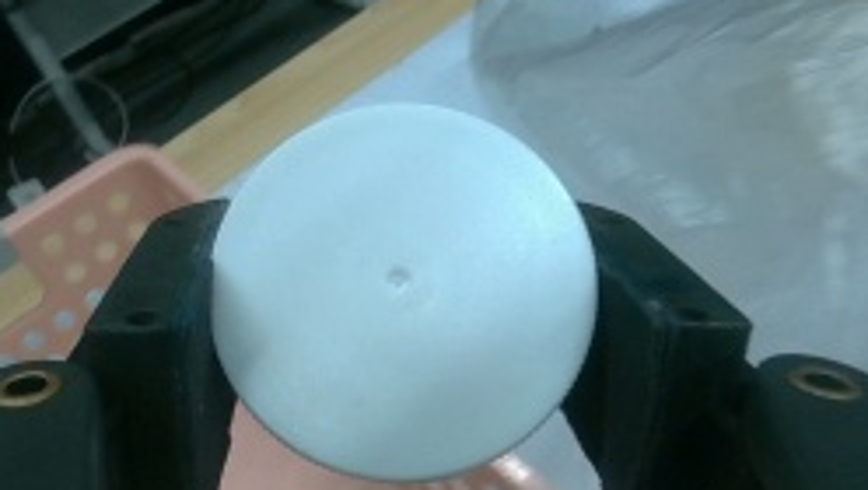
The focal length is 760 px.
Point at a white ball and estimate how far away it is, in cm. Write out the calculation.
Position in the image: (400, 292)
Opposite edges: (215, 292), (596, 292)
Size in the image = 596 - 215 = 381 px
Actual size ~ 4.7 cm
Distance = focal length * actual size / size in the image = 760 * 4.7 / 381 = 9.4 cm
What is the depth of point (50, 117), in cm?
163.1
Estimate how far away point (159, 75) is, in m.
1.91
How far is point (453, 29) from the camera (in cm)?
44.6
